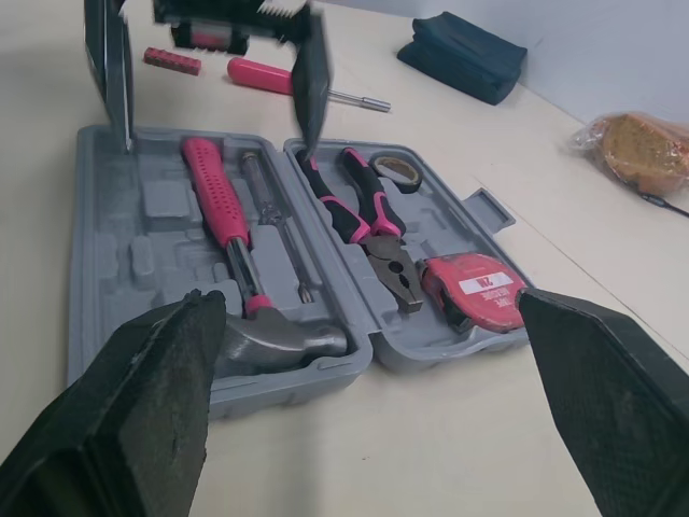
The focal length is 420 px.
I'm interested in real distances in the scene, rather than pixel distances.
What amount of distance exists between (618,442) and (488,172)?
405 mm

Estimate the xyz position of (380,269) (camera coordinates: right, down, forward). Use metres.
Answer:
(0.018, 0.005, 0.232)

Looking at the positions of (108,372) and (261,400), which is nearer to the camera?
(108,372)

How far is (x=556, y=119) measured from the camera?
650 millimetres

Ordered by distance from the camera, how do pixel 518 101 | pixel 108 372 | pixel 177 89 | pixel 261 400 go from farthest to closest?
pixel 518 101 → pixel 177 89 → pixel 261 400 → pixel 108 372

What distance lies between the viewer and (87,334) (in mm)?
163

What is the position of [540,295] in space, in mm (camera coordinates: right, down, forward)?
(42, 8, 92)

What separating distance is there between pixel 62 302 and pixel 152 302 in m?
0.040

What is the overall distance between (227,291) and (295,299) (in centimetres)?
3.2

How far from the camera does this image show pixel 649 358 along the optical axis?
0.063 meters

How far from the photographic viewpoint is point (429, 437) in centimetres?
19.9

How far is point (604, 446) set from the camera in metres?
0.068

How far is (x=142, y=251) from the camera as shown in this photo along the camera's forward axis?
0.665ft

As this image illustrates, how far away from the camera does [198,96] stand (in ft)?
1.211

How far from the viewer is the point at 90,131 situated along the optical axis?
0.804 feet

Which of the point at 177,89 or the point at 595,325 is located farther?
the point at 177,89

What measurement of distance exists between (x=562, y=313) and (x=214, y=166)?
225 millimetres

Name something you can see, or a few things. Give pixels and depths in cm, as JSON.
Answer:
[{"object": "pliers", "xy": [373, 222], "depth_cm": 26.3}, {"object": "pink screwdriver", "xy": [258, 74], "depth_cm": 39.6}]
